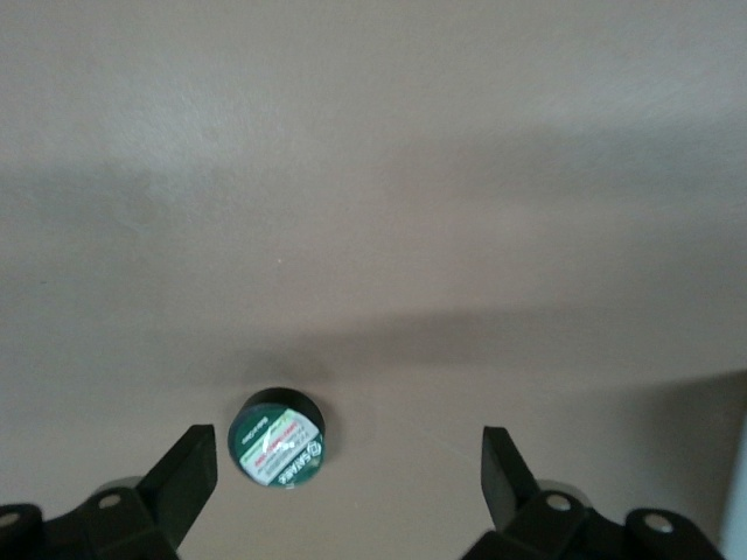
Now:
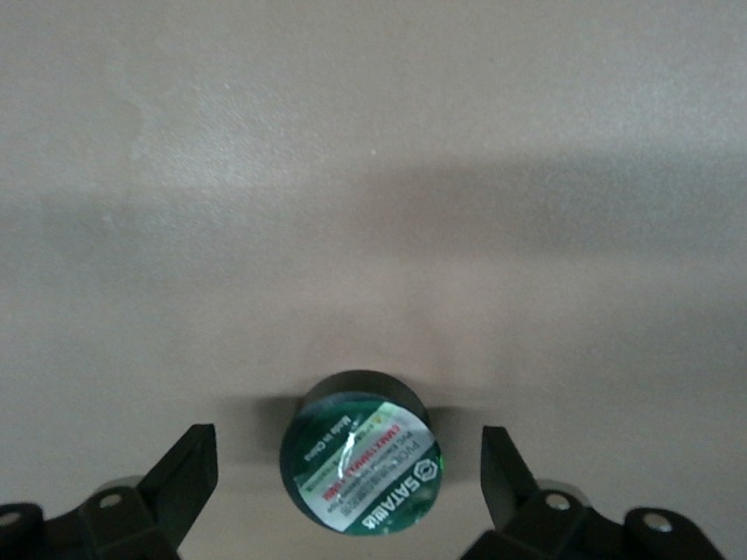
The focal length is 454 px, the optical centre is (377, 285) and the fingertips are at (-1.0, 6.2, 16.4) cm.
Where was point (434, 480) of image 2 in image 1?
[319, 455]
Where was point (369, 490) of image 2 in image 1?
[281, 461]
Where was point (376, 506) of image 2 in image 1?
[286, 471]
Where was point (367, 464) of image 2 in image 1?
[279, 445]
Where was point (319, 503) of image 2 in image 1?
[252, 468]
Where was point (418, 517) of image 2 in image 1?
[312, 477]
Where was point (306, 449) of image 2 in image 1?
[243, 436]
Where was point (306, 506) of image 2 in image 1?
[244, 470]
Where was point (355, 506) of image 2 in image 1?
[273, 470]
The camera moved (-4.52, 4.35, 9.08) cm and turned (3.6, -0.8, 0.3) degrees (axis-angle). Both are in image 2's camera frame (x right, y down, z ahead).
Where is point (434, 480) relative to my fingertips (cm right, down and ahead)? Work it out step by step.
Same point in image 1: (319, 455)
Lens distortion: small
Without the rotation = (319, 455) rotated by (-3.6, 0.8, -0.3) degrees = (325, 488)
Shift in x = 325 − 434 = -109 px
Pixels from centre = 325 − 377 = -52 px
Depth = (focal length × move right − pixels from centre × move ahead) ÷ shift = (454 × (-4.52) − (-52) × 9.08) ÷ (-109) = (-2052.08 − (-472.16)) ÷ (-109) = -1579.92 ÷ (-109) = 14.5 cm
Right of the camera = (x − centre x) × depth ÷ focal length = (434 − 377) × 14.5 ÷ 454 = 1.8 cm
Down from the camera = (y − centre y) × depth ÷ focal length = (480 − 285) × 14.5 ÷ 454 = 6.2 cm
From the fingertips = (right, down, depth) − fingertips = (1.8, 6.2, 14.5) − (-1.0, 6.2, 16.4) = (2.8, 0.0, -1.9) cm
If I closed now, would that point be between the fingertips? maybe
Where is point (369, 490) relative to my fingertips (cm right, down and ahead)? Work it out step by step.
Same point in image 1: (281, 461)
Lens distortion: small
Without the rotation = (281, 461) rotated by (-3.6, 0.8, -0.3) degrees = (286, 495)
Shift in x = 286 − 369 = -83 px
Pixels from centre = 286 − 377 = -91 px
Depth = (focal length × move right − pixels from centre × move ahead) ÷ shift = (454 × (-4.52) − (-91) × 9.08) ÷ (-83) = (-2052.08 − (-826.28)) ÷ (-83) = -1225.8 ÷ (-83) = 14.8 cm
Right of the camera = (x − centre x) × depth ÷ focal length = (369 − 377) × 14.8 ÷ 454 = -0.3 cm
Down from the camera = (y − centre y) × depth ÷ focal length = (490 − 285) × 14.8 ÷ 454 = 6.7 cm
From the fingertips = (right, down, depth) − fingertips = (-0.3, 6.7, 14.8) − (-1.0, 6.2, 16.4) = (0.7, 0.5, -1.6) cm
If I closed now, would that point be between the fingertips? yes
